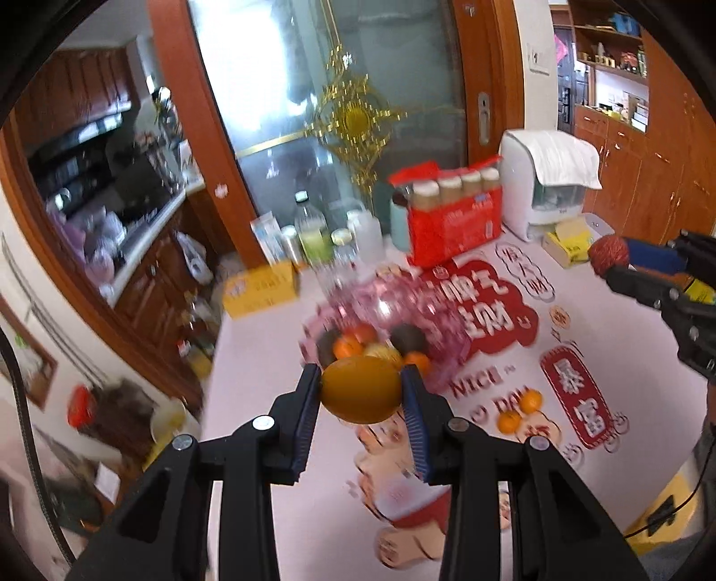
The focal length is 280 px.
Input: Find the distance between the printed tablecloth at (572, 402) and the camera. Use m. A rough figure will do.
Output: 0.34 meters.
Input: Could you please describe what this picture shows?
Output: A gripper holds an orange-coloured fruit above a table with a printed cover, a pink bowl of fruit and various household items, with a kitchen visible to the left.
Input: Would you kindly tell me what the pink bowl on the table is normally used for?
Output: Holding or serving fruit
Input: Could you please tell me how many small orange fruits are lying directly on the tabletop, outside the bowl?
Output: There are two small orange fruits on the tabletop.
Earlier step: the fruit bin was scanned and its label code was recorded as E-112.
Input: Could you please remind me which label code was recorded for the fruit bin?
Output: E-112
